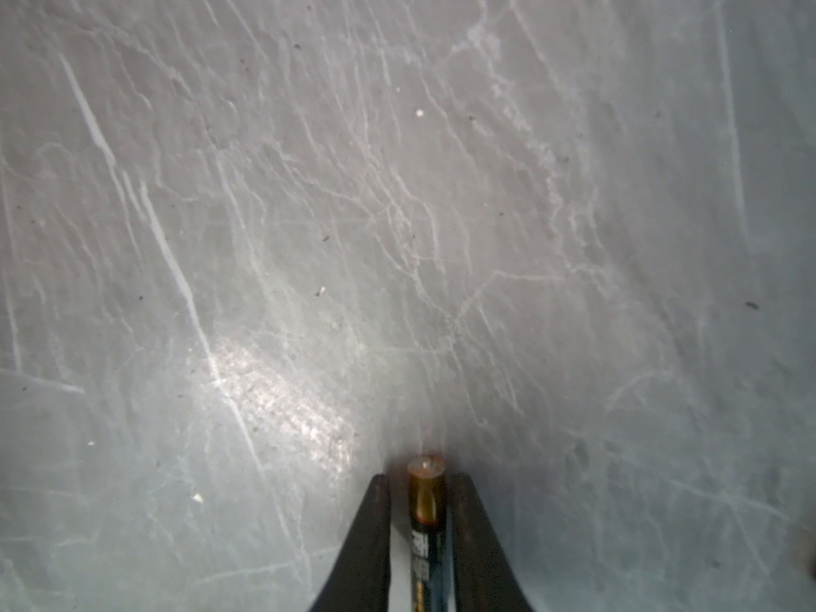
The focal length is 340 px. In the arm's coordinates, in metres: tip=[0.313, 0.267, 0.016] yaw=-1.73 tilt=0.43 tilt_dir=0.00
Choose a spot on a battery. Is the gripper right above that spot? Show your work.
Battery: at (426, 468)
Where the gripper would land: (423, 491)
Error right in the picture ≈ 0.001 m
Error up in the picture ≈ 0.007 m
Picture right, in the arm's axes = (cos(yaw), sin(yaw)) = (cos(-1.73), sin(-1.73)) = (-0.159, -0.987)
Picture up, in the arm's axes = (-sin(yaw), cos(yaw)) = (0.987, -0.159)
Move = error right * picture right + error up * picture up = 0.001 * (-0.159, -0.987) + 0.007 * (0.987, -0.159) = (0.007, -0.002) m
Goal = tip + move = (0.313, 0.267) + (0.007, -0.002) = (0.320, 0.265) m
Length of the move = sqrt(0.007^2 + (-0.002)^2) = 0.007 m
Lined up (within 0.02 m)? 0.007 < 0.02, so yes
